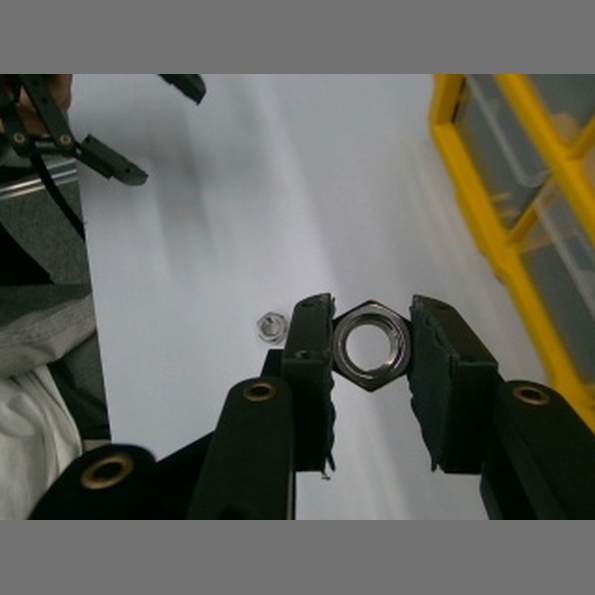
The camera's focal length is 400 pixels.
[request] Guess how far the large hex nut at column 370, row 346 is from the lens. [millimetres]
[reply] Its depth is about 301 mm.
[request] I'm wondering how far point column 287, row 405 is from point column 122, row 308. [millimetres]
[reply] It comes to 308 mm.
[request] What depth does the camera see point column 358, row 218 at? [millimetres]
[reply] The camera is 341 mm from point column 358, row 218.
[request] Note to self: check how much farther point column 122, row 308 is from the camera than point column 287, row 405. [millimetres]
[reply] 274 mm more distance.
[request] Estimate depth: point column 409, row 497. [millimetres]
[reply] Close to 263 mm.
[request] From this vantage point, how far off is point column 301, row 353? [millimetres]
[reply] 76 mm from the camera.
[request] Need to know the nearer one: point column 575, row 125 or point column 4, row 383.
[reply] point column 575, row 125
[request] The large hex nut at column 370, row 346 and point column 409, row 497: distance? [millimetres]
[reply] roughly 106 mm
